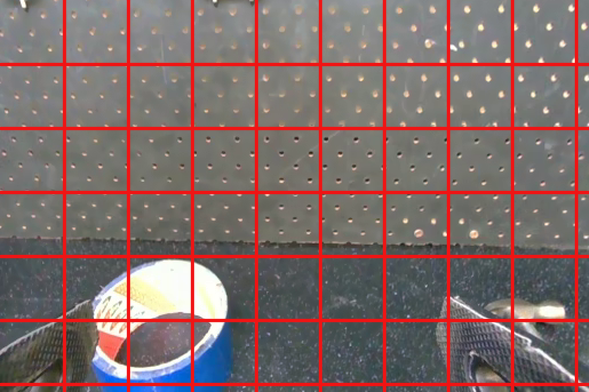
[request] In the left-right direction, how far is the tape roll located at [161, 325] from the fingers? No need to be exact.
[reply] For the fingers to line up with the tape roll located at [161, 325], the hand should shift 8 cm to the left.
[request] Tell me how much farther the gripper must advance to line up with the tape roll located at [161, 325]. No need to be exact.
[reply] The axial distance from the jaws to the tape roll located at [161, 325] is 13 cm.
